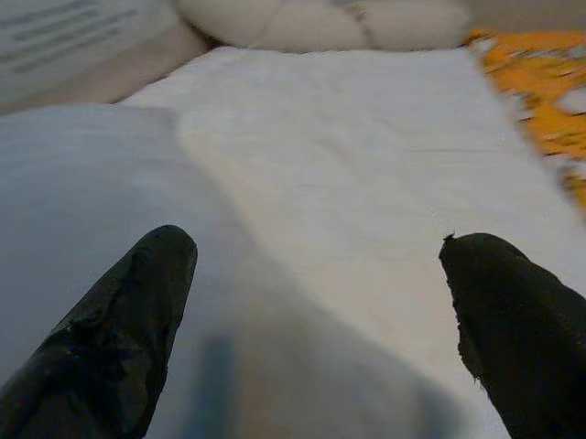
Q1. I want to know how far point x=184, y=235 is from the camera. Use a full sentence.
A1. Seen from the camera, point x=184, y=235 lies at a depth of 0.100 m.

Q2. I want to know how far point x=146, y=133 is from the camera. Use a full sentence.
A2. Seen from the camera, point x=146, y=133 lies at a depth of 0.280 m.

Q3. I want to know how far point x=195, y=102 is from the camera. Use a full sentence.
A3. Seen from the camera, point x=195, y=102 lies at a depth of 0.706 m.

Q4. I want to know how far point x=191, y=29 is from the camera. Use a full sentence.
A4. Seen from the camera, point x=191, y=29 lies at a depth of 0.967 m.

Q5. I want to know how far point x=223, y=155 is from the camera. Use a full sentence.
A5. Seen from the camera, point x=223, y=155 lies at a depth of 0.546 m.

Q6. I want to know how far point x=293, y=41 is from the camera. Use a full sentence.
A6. Seen from the camera, point x=293, y=41 lies at a depth of 0.937 m.

